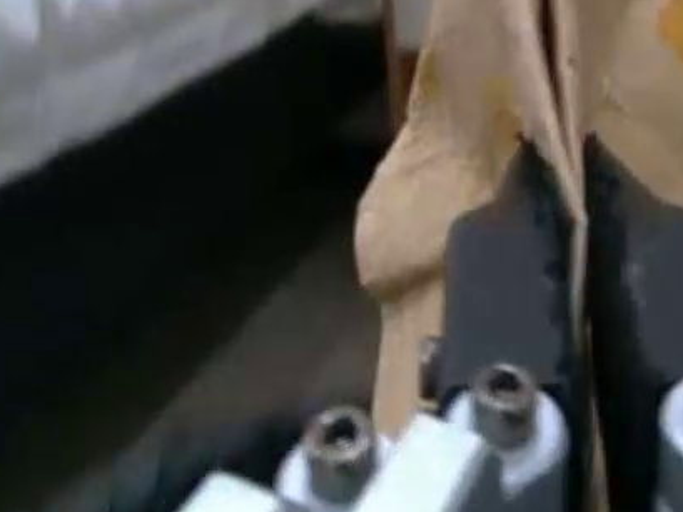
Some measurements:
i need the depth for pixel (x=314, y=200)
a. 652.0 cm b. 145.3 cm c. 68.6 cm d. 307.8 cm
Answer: b
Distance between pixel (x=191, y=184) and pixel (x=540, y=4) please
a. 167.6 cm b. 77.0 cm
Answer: b
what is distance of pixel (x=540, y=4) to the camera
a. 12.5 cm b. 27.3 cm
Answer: a
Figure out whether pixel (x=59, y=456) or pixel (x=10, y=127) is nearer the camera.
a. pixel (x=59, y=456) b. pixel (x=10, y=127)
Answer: b
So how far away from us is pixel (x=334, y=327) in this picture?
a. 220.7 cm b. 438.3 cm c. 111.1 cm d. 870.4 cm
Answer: c
